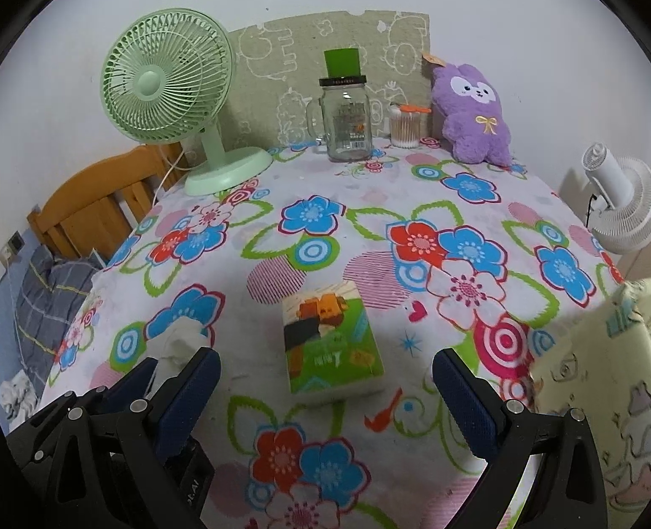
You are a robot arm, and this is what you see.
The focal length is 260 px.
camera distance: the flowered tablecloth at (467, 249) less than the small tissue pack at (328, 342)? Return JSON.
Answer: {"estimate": false}
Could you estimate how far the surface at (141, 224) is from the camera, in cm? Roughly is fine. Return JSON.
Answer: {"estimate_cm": 36}
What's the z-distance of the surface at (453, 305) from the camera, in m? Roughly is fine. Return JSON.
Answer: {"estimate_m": 0.18}
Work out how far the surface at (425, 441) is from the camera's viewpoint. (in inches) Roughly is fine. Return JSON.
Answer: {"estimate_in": 4}
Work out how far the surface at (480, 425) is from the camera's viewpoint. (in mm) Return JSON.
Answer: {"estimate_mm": 62}
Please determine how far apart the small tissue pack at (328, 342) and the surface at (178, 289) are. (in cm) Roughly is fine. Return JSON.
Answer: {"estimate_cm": 18}
